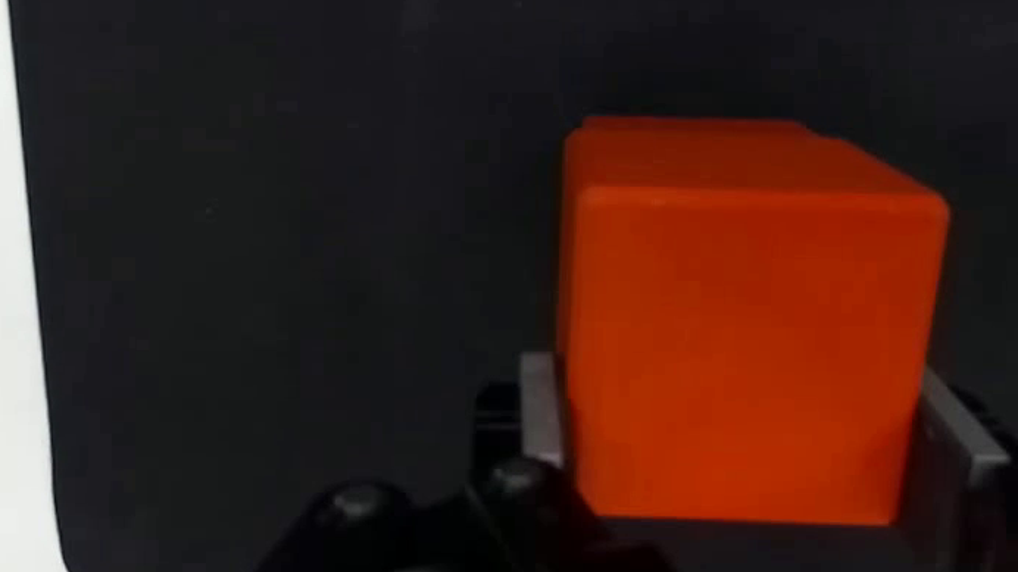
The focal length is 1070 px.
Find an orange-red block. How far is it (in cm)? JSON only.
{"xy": [753, 238], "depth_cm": 15.0}
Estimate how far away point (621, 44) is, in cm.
25.1
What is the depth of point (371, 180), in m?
0.27
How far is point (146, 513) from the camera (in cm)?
30.1
